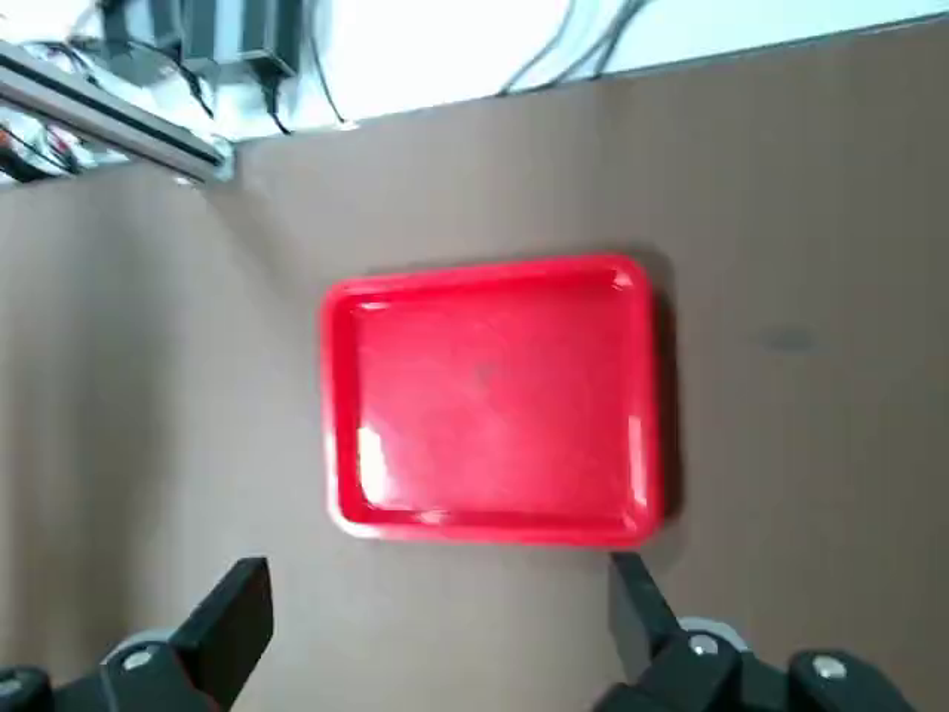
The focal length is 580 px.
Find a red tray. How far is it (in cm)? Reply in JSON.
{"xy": [490, 392], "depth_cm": 57.9}
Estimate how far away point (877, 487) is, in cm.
47.8
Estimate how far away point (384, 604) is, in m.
0.61
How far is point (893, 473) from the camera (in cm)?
47.5
